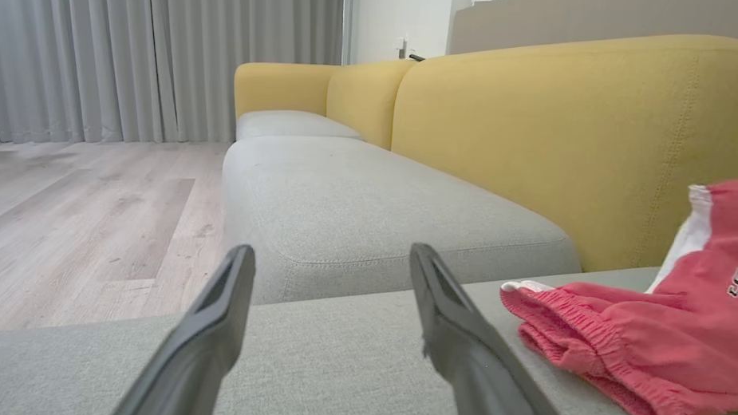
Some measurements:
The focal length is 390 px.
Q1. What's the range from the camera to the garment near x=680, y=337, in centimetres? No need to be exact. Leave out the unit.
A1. 25

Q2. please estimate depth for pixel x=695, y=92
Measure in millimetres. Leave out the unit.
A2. 624

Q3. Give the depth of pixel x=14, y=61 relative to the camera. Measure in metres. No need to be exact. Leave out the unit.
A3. 2.76

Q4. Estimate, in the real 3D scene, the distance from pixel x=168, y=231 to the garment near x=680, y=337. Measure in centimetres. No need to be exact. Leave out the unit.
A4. 152

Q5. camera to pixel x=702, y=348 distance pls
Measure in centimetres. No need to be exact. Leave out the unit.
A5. 25

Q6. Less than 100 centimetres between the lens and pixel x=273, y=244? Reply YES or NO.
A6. YES

